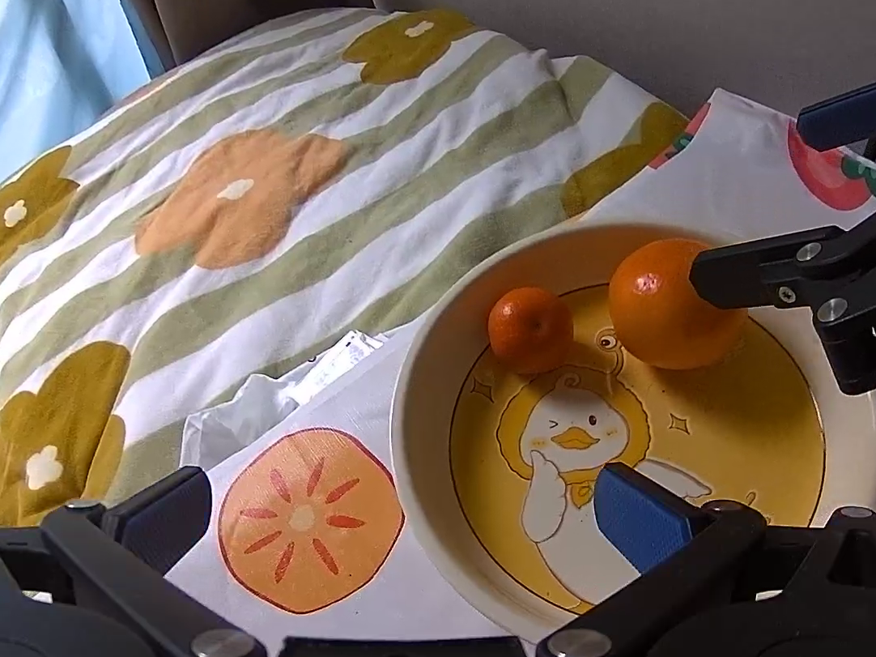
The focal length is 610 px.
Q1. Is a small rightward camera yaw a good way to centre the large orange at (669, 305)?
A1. yes

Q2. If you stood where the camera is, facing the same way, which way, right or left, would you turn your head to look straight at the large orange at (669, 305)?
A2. right

